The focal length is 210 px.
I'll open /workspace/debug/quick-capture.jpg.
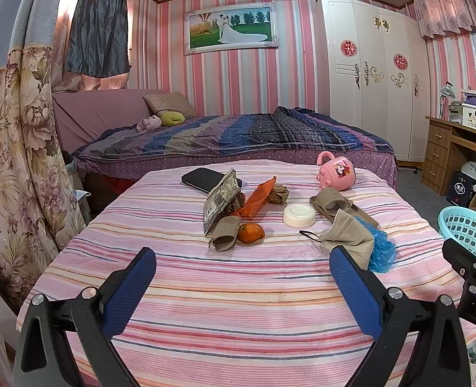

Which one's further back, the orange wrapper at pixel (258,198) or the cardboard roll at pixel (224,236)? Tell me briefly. That would be the orange wrapper.
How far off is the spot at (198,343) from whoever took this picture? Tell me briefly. 169 millimetres, roughly.
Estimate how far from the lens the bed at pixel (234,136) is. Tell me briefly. Estimated at 1122 millimetres.
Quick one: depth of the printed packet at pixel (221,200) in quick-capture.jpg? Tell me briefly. Looks like 348 millimetres.
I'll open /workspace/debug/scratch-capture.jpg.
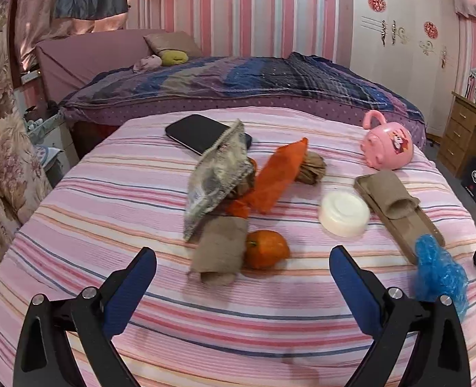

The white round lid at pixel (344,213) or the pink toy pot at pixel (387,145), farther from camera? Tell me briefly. The pink toy pot is the more distant one.
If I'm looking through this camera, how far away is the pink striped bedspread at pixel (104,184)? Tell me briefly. Somewhere near 260 millimetres.
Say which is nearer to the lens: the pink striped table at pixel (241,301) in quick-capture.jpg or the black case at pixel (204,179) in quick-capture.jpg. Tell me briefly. The pink striped table is nearer.
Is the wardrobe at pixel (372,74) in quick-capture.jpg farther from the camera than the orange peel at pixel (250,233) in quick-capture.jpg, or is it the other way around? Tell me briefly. The wardrobe is more distant.
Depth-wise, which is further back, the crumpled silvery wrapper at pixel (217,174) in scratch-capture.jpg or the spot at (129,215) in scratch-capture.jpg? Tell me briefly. I'd go with the spot at (129,215) in scratch-capture.jpg.
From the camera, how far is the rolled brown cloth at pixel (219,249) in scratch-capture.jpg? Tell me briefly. Somewhere near 155 millimetres.
